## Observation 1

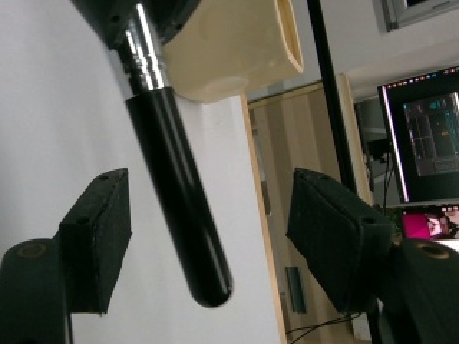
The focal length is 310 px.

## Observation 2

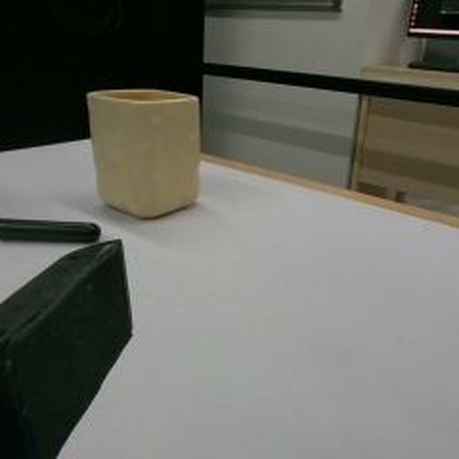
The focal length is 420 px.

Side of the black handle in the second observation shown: left.
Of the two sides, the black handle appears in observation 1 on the left.
